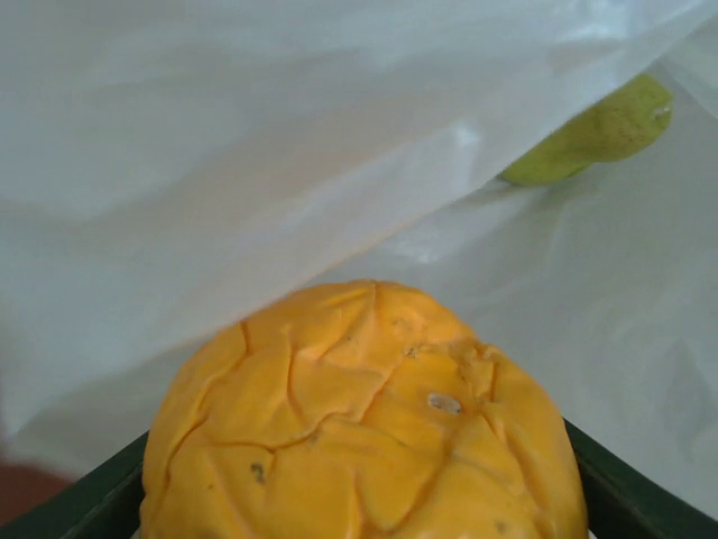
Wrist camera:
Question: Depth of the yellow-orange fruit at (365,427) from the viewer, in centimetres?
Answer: 6.7cm

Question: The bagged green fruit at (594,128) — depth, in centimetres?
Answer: 18.5cm

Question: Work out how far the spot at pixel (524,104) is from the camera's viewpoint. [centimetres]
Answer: 23.5cm

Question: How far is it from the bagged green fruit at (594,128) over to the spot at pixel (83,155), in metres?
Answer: 0.217m

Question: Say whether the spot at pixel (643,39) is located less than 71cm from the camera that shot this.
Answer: Yes

